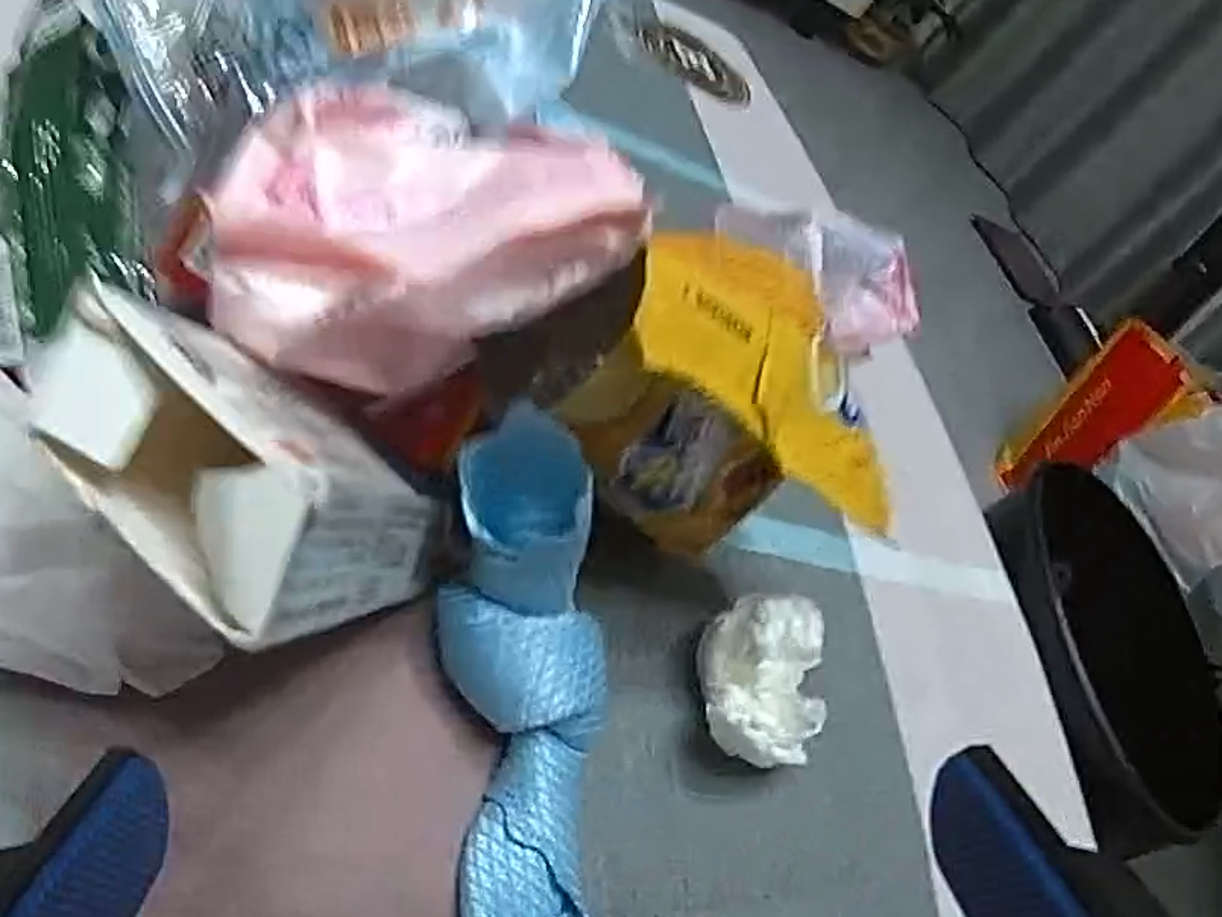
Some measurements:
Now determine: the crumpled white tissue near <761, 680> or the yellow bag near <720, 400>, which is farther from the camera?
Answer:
The crumpled white tissue.
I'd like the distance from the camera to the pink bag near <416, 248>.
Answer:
Around 16.4 centimetres.
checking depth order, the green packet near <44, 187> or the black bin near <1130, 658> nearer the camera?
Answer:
The green packet.
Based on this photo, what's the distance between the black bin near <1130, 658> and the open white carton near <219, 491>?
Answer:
Around 57.8 centimetres.
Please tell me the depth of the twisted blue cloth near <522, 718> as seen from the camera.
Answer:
Around 21.3 centimetres.
